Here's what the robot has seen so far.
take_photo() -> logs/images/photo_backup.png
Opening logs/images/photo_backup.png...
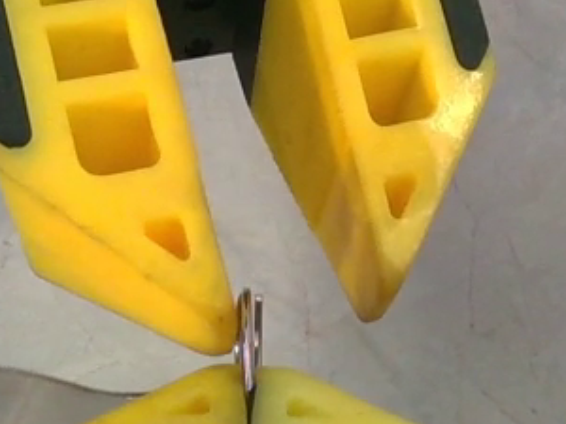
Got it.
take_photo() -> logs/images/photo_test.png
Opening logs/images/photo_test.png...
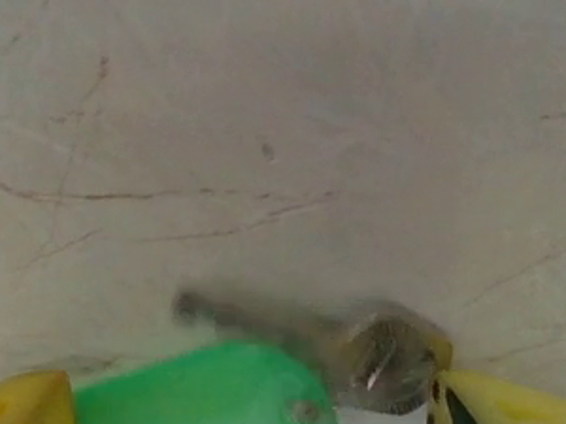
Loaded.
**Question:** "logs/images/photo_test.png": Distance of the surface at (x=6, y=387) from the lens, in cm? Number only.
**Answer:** 8.5

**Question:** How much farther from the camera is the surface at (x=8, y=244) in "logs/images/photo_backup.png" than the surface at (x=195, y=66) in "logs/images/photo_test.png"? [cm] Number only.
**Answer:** 23.8

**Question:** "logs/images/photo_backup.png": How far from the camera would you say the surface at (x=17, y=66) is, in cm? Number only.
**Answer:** 9.1

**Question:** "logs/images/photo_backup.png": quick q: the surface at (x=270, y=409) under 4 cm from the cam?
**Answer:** no

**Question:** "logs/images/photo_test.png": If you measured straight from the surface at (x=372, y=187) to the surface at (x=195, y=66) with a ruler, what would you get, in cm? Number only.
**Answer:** 2.4

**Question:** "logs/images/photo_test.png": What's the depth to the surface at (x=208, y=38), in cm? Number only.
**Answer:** 7.4

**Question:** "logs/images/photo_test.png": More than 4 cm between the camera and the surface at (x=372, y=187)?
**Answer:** yes

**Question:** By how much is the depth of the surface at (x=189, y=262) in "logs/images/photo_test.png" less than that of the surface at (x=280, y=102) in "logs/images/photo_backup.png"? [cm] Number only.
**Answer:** 4.2

